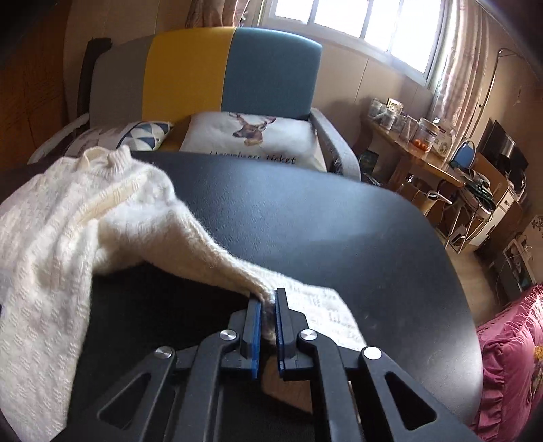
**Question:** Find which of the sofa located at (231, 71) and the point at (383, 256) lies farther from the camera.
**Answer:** sofa located at (231, 71)

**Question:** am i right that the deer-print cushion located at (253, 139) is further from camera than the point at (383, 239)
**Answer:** yes

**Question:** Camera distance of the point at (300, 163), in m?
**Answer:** 0.627

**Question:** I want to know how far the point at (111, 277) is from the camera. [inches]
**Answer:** 6.9

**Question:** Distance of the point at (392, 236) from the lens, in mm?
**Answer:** 299

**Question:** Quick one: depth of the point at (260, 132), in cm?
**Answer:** 60.5

